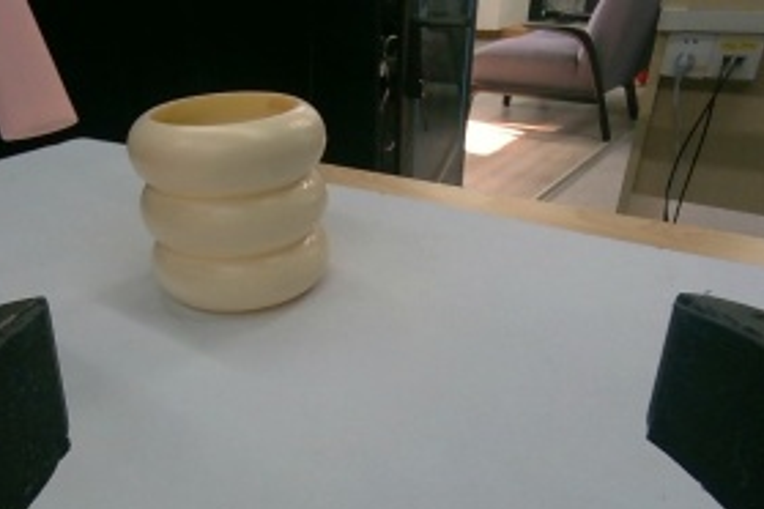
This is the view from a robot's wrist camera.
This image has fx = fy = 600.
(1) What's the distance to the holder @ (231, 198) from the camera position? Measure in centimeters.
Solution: 28.9
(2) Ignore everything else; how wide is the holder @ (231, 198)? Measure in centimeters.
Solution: 9.6
